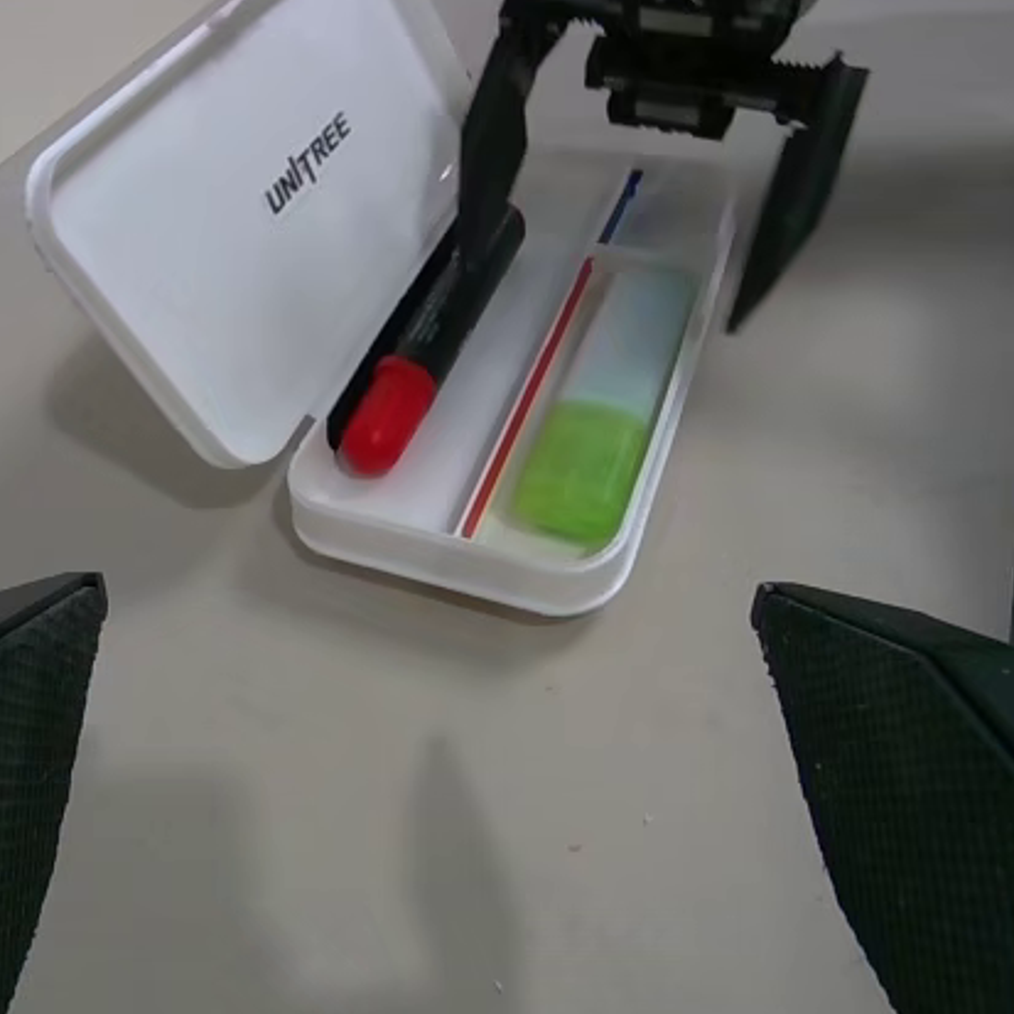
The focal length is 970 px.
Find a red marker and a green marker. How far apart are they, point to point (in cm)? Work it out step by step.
Red marker: pixel (418, 369), depth ≈ 26.3 cm
Green marker: pixel (610, 408), depth ≈ 25.6 cm
Difference across the image ≈ 5.2 cm
Depth difference = 26.3 - 25.6 = 0.7 cm
Distance = sqrt(difference across the image^2 + depth difference^2) = sqrt(5.2^2 + 0.7^2) = 5.2 cm
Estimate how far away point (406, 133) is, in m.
0.29
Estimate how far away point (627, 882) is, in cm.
18.5
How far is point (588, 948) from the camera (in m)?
0.18
